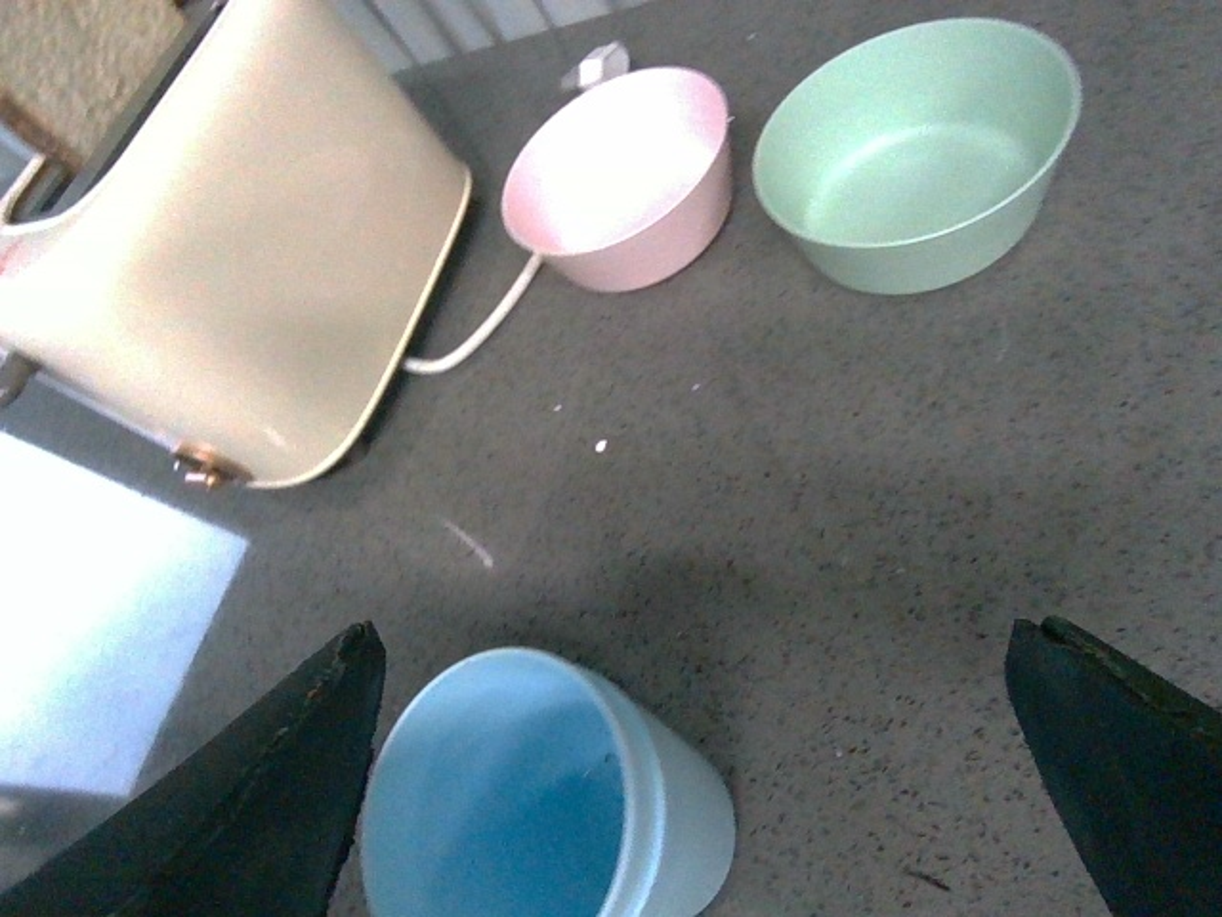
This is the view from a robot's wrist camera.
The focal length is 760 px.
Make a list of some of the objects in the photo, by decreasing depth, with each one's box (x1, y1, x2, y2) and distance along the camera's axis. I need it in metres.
- pink cup: [502, 67, 731, 292], 0.399 m
- green cup: [752, 19, 1081, 294], 0.331 m
- cream toaster: [0, 0, 472, 487], 0.323 m

